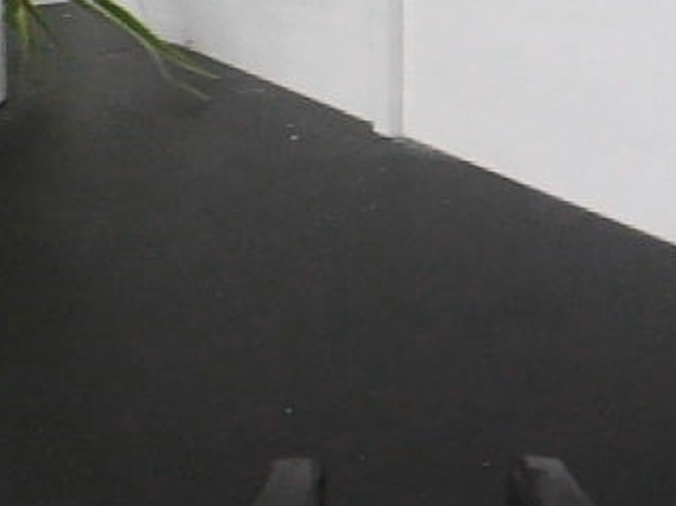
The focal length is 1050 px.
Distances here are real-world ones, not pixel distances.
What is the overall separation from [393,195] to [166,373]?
1.059 feet

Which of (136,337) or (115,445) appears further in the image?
(136,337)

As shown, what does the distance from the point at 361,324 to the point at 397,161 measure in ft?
0.99

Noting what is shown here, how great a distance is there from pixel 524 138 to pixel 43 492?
50.7 cm

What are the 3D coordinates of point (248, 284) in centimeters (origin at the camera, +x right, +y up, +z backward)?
(-6.1, -2.2, -73.0)

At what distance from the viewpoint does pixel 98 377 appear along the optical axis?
2.033 ft

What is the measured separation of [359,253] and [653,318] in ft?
0.73

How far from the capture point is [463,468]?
0.54 m

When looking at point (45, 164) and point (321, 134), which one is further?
point (321, 134)

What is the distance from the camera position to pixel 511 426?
57.0 cm

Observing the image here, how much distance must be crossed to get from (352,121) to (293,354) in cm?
43.8

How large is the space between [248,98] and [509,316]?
505 mm

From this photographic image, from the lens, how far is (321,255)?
777 mm

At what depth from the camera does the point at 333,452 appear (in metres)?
0.55

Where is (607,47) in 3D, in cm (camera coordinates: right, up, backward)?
(19.9, 15.2, -77.0)

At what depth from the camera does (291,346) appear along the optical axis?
65.6 centimetres

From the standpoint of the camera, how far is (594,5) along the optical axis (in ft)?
2.52

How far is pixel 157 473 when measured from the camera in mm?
538

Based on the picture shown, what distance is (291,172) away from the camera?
911mm

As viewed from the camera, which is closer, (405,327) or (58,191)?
(405,327)

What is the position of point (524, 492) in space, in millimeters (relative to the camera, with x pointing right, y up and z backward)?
(20, -26, -111)

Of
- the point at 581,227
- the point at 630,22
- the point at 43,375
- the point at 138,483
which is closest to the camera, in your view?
the point at 138,483

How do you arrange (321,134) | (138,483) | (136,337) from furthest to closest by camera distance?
(321,134), (136,337), (138,483)
